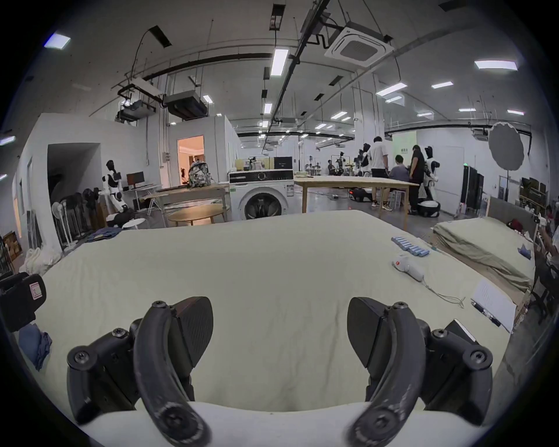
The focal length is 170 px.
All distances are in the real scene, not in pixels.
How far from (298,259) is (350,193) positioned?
4.193 meters

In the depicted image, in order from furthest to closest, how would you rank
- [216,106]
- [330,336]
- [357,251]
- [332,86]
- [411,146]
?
[216,106], [332,86], [411,146], [357,251], [330,336]

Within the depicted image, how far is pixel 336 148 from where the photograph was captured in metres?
7.423

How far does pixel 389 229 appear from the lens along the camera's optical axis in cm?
76.7

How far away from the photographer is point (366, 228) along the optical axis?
796mm

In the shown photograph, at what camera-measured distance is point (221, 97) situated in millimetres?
6690

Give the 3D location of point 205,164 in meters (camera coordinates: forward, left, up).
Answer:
(1.576, 0.781, 0.622)

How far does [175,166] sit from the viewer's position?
5.472 metres

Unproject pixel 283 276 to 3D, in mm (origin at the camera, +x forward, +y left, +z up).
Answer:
(474, -13, -157)

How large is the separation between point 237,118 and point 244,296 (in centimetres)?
947.4

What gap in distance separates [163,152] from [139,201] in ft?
6.861

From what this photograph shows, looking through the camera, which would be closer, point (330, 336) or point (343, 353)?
point (343, 353)

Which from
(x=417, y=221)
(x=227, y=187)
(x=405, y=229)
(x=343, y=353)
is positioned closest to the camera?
(x=343, y=353)

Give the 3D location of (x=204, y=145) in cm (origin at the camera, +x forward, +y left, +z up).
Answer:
(546.0, 285.6, 299.5)

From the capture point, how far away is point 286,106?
25.438 ft

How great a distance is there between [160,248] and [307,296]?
26.66 inches

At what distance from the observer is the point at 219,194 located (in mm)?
1561

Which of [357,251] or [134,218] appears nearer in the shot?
[357,251]

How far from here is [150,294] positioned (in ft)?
1.183

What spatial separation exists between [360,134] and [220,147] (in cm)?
562.3

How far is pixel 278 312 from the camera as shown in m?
0.343

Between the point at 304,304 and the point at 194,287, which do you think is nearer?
the point at 304,304

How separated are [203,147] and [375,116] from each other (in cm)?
695.2
